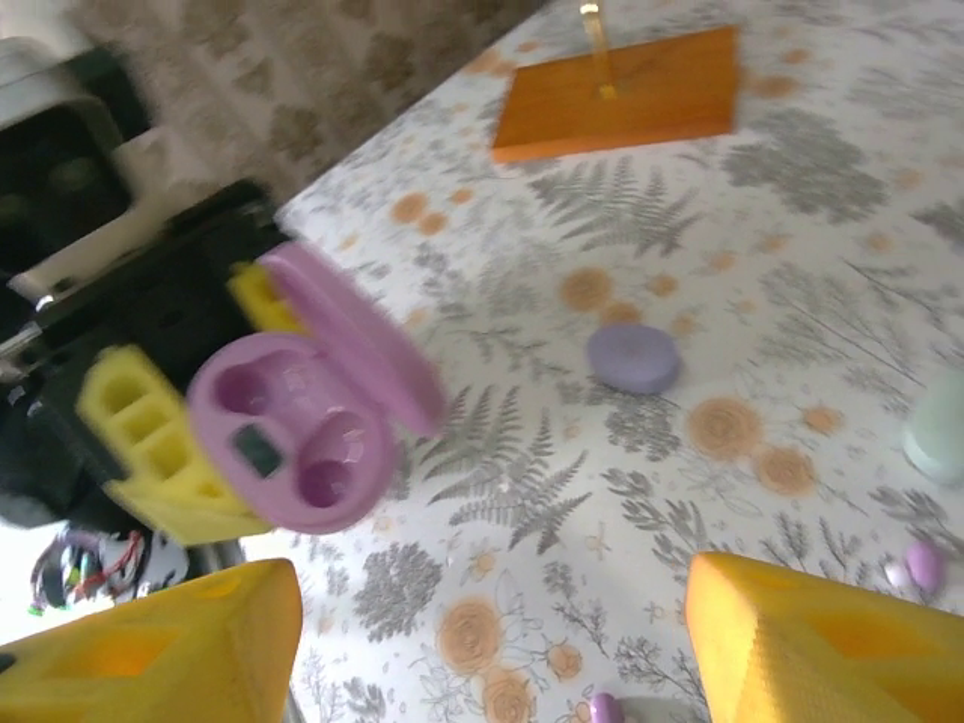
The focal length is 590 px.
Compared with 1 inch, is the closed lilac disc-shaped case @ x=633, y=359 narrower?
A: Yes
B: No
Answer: B: No
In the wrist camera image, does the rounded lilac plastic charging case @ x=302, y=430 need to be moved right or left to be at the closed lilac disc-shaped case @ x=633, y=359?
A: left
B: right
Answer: B: right
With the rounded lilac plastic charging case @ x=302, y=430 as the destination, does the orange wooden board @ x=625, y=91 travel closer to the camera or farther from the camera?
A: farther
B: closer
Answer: B: closer
